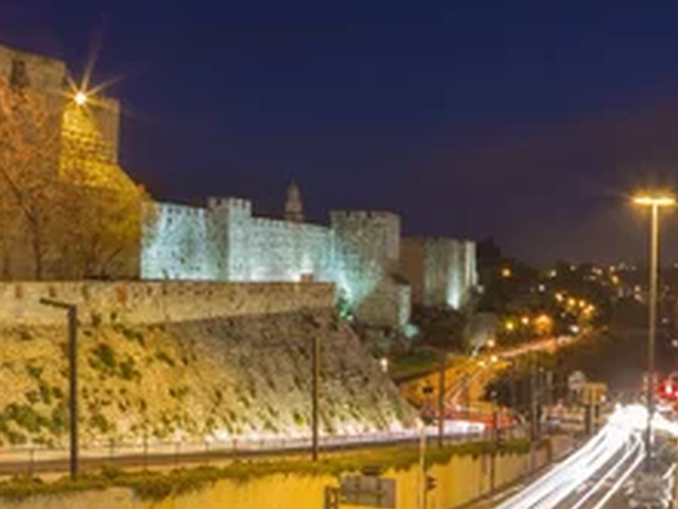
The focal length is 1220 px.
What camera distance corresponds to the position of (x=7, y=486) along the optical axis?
19.7 meters

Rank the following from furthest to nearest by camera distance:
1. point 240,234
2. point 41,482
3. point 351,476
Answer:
point 240,234, point 351,476, point 41,482

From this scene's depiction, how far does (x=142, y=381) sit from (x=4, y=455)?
826 cm

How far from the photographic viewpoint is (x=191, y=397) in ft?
119

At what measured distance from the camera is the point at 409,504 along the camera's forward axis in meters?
36.1

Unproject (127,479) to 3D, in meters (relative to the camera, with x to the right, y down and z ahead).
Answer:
(-4.01, 4.27, 22.76)

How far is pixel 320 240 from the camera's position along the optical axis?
77071mm

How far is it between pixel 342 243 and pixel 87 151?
1417 inches

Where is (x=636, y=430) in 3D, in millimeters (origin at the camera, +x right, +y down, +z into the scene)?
(16845, 10010, 68125)

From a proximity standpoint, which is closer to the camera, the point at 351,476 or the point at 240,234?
the point at 351,476

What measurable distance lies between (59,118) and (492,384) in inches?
1498

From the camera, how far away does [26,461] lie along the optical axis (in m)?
25.9

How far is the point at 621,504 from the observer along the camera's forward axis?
41.2 meters

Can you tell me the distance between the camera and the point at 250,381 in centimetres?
4021

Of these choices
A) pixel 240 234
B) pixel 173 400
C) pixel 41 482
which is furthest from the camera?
pixel 240 234

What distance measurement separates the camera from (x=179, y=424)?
3478 cm

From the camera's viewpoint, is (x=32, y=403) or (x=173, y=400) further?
(x=173, y=400)

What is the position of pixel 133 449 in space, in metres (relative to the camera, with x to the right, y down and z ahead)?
(-5.32, 5.05, 31.17)

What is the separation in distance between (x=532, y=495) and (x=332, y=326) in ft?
37.0

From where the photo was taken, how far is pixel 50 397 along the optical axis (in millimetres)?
30402

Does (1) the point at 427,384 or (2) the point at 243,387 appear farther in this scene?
(1) the point at 427,384

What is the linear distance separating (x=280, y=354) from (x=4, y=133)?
12.2 metres

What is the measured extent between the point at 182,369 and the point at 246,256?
30159mm
